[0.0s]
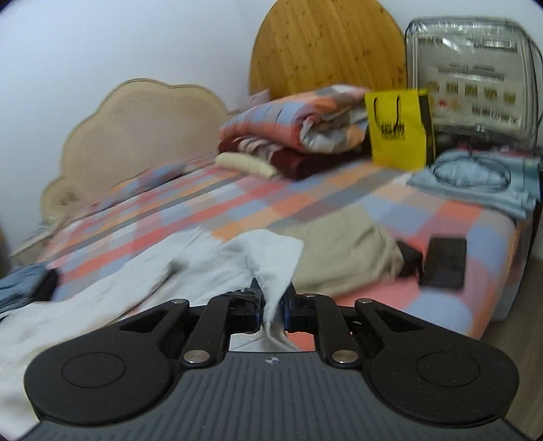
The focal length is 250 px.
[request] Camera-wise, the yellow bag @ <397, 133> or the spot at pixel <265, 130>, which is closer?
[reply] The yellow bag @ <397, 133>
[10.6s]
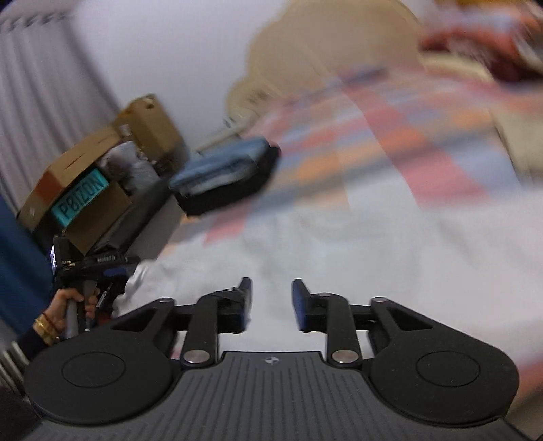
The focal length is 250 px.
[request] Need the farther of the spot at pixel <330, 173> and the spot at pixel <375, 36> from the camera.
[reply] The spot at pixel <375, 36>
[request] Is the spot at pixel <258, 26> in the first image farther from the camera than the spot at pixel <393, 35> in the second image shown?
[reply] Yes
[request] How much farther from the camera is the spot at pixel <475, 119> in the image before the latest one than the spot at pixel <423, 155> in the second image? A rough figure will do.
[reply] 16 centimeters
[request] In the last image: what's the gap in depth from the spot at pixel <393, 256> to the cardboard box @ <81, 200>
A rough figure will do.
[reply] 78 centimeters
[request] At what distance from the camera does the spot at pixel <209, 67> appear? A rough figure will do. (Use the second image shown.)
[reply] 162 centimeters
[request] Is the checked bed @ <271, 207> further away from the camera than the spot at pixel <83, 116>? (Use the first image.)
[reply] No
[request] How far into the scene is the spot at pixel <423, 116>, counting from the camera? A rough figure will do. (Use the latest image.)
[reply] 56 centimeters
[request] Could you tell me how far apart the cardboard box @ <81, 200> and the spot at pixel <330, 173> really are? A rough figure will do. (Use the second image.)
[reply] 125 centimeters
